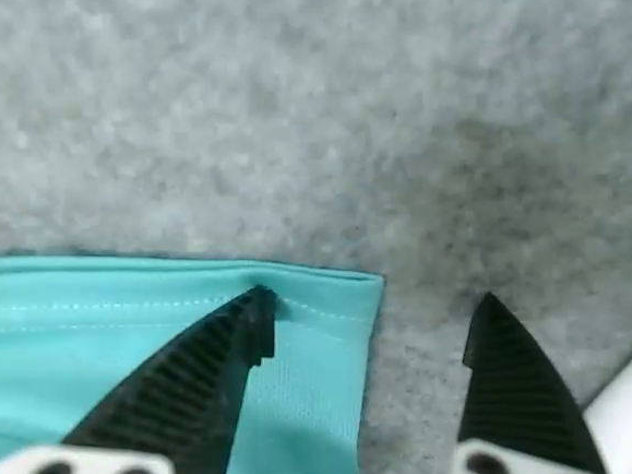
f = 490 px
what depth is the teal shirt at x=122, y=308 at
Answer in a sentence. The image puts the teal shirt at x=122, y=308 at a depth of 12.1 cm.
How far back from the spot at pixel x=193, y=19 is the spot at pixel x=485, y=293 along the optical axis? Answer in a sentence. The range offset of the spot at pixel x=485, y=293 beyond the spot at pixel x=193, y=19 is 3.2 cm.
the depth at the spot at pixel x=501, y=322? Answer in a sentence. The camera is separated from the spot at pixel x=501, y=322 by 10.9 cm.
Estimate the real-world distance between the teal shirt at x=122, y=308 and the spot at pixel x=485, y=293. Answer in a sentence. The teal shirt at x=122, y=308 and the spot at pixel x=485, y=293 sit about 8.7 cm from each other.
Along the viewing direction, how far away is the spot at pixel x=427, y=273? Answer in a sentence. In camera coordinates, the spot at pixel x=427, y=273 has a depth of 11.5 cm.
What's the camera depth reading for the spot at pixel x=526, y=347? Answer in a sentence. From the lens, the spot at pixel x=526, y=347 is about 10.2 cm away.
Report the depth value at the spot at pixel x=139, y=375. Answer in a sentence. The estimated depth of the spot at pixel x=139, y=375 from the camera is 9.4 cm.
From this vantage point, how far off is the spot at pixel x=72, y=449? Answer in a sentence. From the lens, the spot at pixel x=72, y=449 is about 7.6 cm away.
